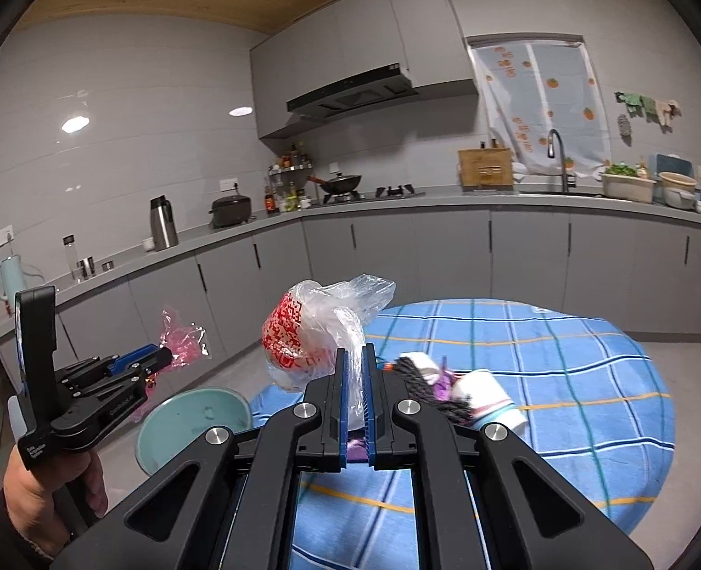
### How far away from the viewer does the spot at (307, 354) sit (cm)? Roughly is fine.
15

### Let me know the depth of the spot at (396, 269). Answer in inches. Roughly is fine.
66

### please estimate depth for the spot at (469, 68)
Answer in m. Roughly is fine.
1.18

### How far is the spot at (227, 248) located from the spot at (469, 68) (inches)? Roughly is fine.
69

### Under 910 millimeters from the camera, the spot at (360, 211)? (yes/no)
No.

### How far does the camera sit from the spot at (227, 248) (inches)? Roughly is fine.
58

